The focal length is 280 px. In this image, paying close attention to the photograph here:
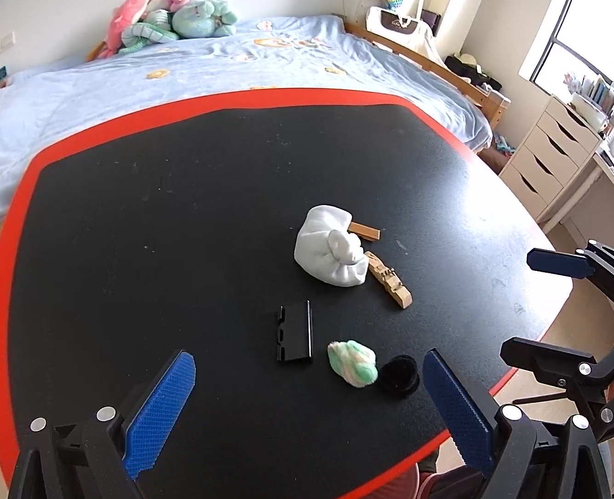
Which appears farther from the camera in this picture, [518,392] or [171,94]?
[518,392]

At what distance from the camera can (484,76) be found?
143.8cm

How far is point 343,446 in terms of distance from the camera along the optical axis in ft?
0.494

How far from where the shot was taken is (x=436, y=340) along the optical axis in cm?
20.8

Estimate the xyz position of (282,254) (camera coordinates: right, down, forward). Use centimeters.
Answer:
(-2.0, 0.4, 23.4)

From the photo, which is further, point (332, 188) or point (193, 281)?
point (332, 188)

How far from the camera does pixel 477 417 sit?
61 millimetres

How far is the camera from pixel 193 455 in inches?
5.19

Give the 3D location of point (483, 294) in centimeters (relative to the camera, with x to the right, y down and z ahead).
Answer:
(18.0, 4.2, 24.7)

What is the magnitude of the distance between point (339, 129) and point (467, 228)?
219 mm

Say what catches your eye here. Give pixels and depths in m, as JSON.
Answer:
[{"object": "black table", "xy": [168, 222], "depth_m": 0.234}, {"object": "crumpled green-white wad", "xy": [352, 363], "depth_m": 0.171}, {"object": "rolled white sock", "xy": [332, 252], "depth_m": 0.203}, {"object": "wooden clothespin", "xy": [389, 280], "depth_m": 0.227}, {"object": "bed", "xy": [214, 66], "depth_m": 0.660}, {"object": "wooden stick", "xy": [365, 230], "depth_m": 0.259}]

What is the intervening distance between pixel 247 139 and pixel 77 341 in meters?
0.285

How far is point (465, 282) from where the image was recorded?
0.251m

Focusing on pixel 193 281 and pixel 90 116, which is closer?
pixel 193 281

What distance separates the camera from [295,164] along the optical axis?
1.013 ft

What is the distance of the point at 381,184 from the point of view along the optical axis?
315mm

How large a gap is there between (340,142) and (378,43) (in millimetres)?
1190

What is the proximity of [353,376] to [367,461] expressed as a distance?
0.062m
